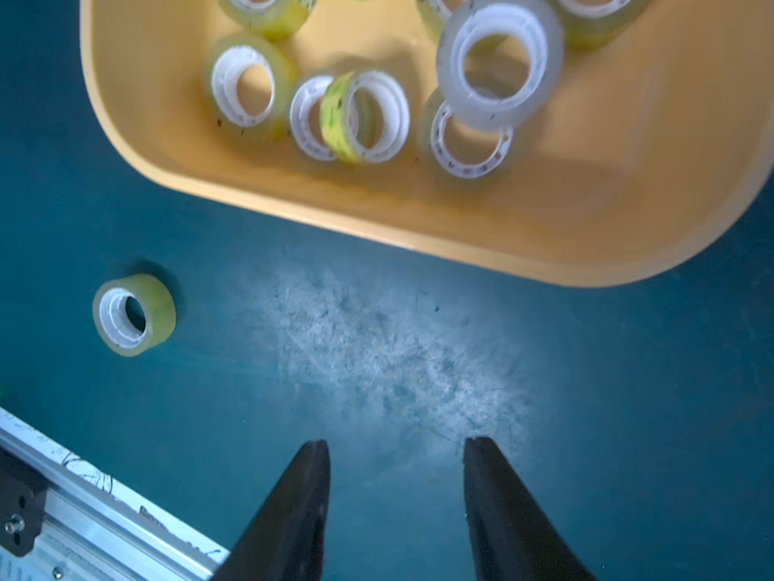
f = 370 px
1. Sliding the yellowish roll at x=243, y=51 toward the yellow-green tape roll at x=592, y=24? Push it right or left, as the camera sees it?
Right
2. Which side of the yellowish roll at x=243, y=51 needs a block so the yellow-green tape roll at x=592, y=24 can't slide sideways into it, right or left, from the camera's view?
Right
